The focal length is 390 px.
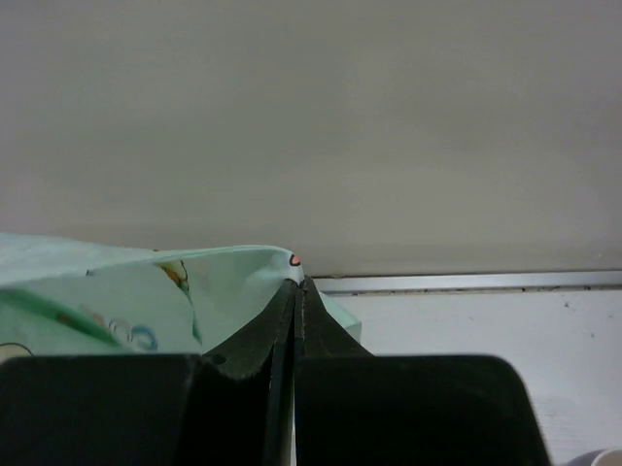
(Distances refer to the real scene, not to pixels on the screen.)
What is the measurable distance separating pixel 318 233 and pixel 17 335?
12.94 inches

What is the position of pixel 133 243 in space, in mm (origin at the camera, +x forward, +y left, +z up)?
(532, 249, -10)

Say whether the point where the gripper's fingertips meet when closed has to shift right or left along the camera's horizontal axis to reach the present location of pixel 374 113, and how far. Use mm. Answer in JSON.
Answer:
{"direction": "right", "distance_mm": 60}

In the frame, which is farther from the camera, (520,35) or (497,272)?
(497,272)

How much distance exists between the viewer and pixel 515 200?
1.430 ft

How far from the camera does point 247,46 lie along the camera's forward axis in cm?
29.1

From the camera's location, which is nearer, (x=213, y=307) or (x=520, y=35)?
(x=213, y=307)

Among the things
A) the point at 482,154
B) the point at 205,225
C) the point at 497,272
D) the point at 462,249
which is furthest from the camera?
the point at 497,272

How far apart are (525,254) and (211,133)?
44.3 centimetres

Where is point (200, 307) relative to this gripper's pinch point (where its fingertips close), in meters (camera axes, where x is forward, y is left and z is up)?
(0.051, 0.053, -0.018)

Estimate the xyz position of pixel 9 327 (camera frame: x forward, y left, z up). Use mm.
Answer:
(247, 198, -60)

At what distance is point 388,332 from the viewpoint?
0.523 metres

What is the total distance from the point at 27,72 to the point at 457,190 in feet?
1.374

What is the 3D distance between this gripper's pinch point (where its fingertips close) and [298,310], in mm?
42

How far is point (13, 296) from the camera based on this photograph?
243mm

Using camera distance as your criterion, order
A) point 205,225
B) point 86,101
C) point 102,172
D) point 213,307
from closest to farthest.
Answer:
point 213,307
point 86,101
point 102,172
point 205,225

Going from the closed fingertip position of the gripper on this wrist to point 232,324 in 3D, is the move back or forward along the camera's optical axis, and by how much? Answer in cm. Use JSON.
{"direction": "forward", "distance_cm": 4.2}

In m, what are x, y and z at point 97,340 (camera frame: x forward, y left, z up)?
(0.232, 0.131, -0.064)

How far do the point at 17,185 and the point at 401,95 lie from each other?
17.05 inches

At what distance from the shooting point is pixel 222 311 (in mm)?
194

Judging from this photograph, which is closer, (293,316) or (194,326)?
(293,316)

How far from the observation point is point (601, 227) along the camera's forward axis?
1.558ft

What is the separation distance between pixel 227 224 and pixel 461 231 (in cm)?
29.8

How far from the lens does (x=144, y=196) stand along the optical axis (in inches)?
17.49

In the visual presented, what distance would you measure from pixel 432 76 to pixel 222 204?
268 mm

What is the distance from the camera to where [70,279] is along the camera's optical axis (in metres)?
0.230

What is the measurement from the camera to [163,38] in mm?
287
